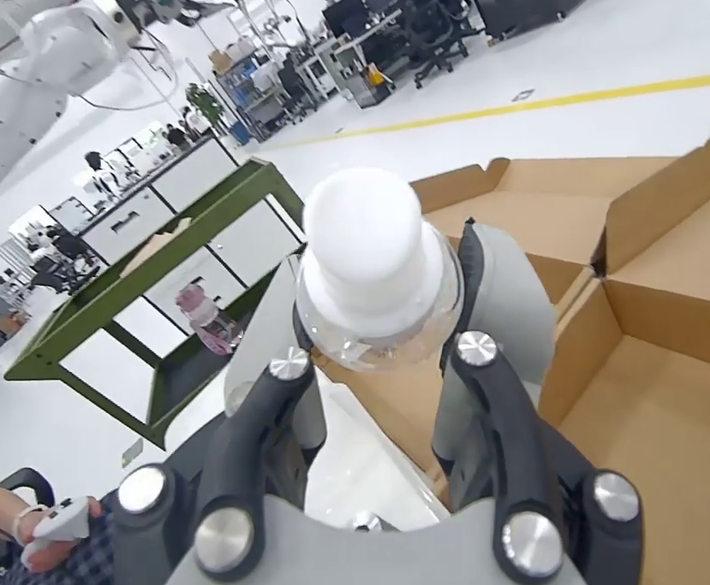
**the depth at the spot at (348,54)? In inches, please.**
~191.2 inches

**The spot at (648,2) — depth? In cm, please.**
~231.7 centimetres

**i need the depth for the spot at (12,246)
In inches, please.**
~218.0 inches

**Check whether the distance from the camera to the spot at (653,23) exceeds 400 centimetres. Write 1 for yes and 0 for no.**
0

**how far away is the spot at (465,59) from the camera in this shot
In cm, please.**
~401.8 centimetres

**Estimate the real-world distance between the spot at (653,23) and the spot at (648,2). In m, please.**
~0.452 metres

